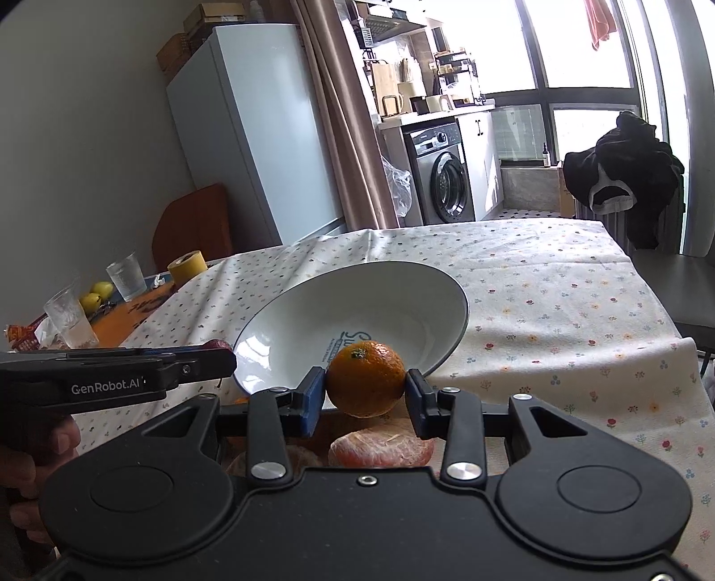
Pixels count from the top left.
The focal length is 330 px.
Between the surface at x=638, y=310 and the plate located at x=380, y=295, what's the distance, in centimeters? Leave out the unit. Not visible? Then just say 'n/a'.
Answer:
25.7
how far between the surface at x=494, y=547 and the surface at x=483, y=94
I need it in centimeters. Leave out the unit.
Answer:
295.9
